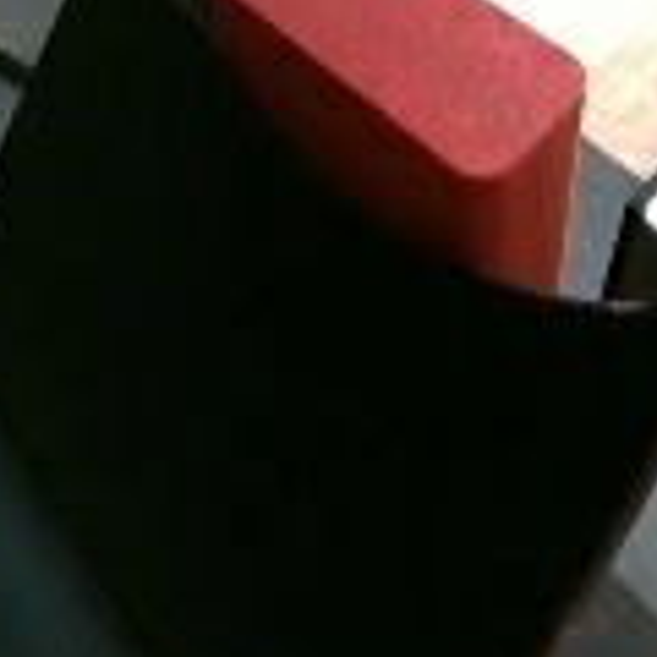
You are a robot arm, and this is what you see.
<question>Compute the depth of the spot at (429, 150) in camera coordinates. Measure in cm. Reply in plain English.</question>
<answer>The z-distance from the camera to the spot at (429, 150) is 10.8cm.</answer>
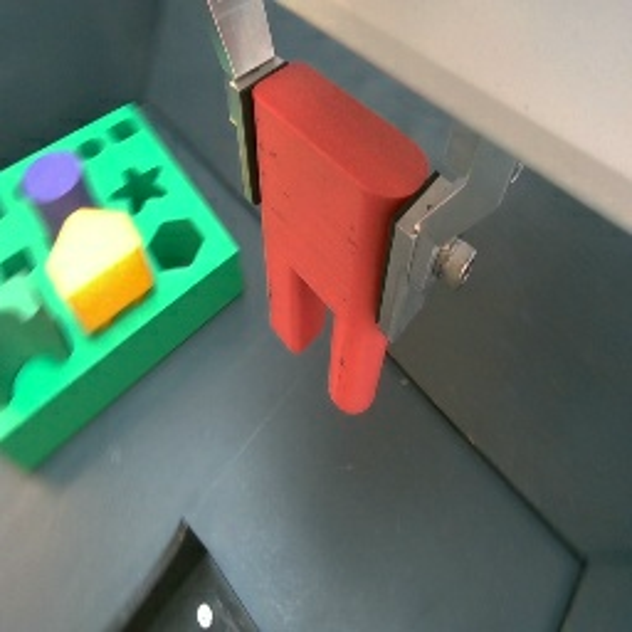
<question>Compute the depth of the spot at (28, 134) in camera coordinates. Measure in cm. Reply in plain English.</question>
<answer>The z-distance from the camera to the spot at (28, 134) is 46.0cm.</answer>
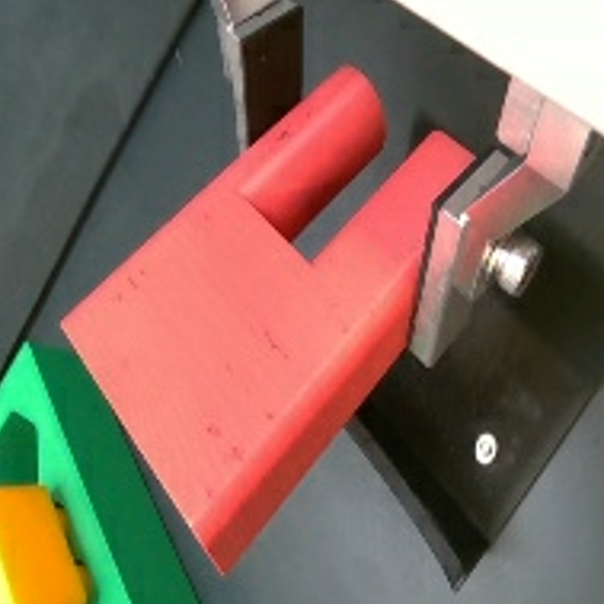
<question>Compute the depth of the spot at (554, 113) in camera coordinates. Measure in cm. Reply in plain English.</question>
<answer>The z-distance from the camera to the spot at (554, 113) is 9.8cm.</answer>
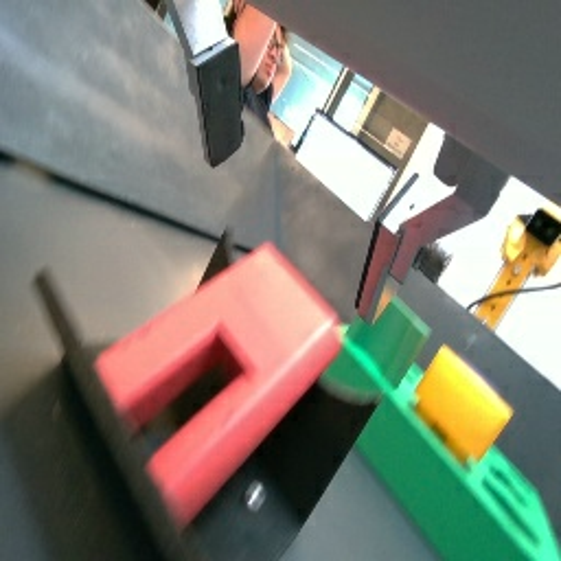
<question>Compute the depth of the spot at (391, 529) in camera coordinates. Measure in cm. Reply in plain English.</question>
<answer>The z-distance from the camera to the spot at (391, 529) is 25.0cm.</answer>
